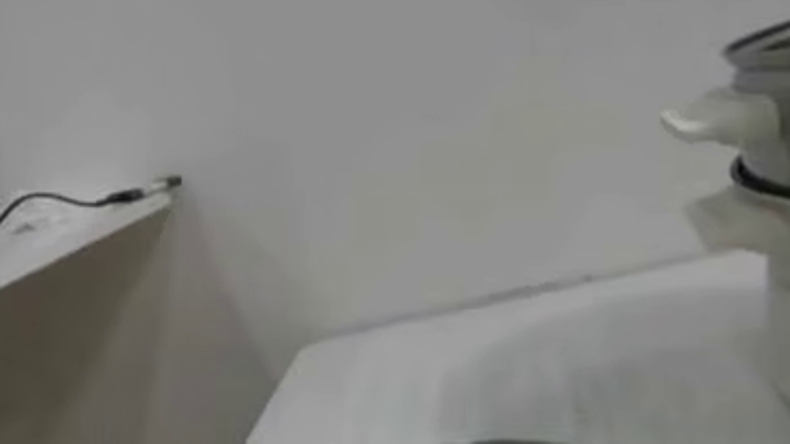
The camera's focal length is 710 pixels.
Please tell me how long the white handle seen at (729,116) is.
Looks like 58 mm.
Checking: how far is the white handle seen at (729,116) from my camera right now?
Looks like 357 mm.
